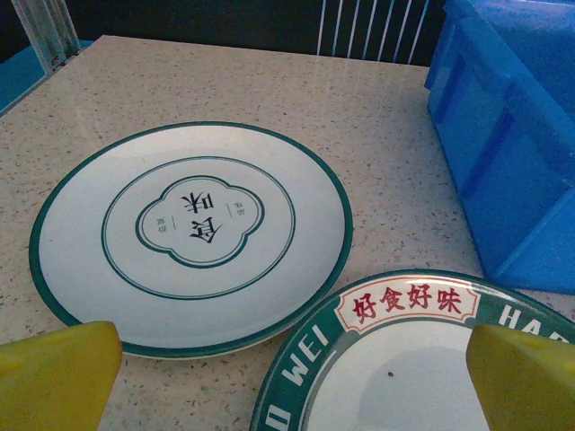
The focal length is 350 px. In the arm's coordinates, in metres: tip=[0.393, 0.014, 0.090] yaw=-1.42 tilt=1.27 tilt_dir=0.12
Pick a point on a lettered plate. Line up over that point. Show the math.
Lettered plate: at (404, 360)
Going straight down, the gripper lands at: (279, 413)
Gap right in the image ≈ 0.059 m
Gap up in the image ≈ 0.027 m
Image right, in the arm's axes = (cos(yaw), sin(yaw)) = (cos(-1.42), sin(-1.42)) = (0.150, -0.989)
Image up, in the arm's axes = (-sin(yaw), cos(yaw)) = (0.989, 0.150)
Move = gap right × image right + gap up × image up = 0.059 × (0.150, -0.989) + 0.027 × (0.989, 0.150) = (0.036, -0.054) m
Goal = tip + move = (0.393, 0.014) + (0.036, -0.054) = (0.429, -0.040) m
Length of the move = √(0.036² + (-0.054)²) = 0.065 m
Lined up before the move (within 0.02 m)? 0.065 ≥ 0.02, so no
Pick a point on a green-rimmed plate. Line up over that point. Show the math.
Green-rimmed plate: at (192, 233)
Going straight down, the gripper lands at: (279, 413)
Gap right in the image ≈ -0.055 m
Gap up in the image ≈ 0.101 m
Image right, in the arm's axes = (cos(yaw), sin(yaw)) = (cos(-1.42), sin(-1.42)) = (0.150, -0.989)
Image up, in the arm's axes = (-sin(yaw), cos(yaw)) = (0.989, 0.150)
Move = gap right × image right + gap up × image up = -0.055 × (0.150, -0.989) + 0.101 × (0.989, 0.150) = (0.092, 0.070) m
Goal = tip + move = (0.393, 0.014) + (0.092, 0.070) = (0.485, 0.084) m
Length of the move = √(0.092² + 0.070²) = 0.116 m
Lined up before the move (within 0.02 m)? 0.116 ≥ 0.02, so no
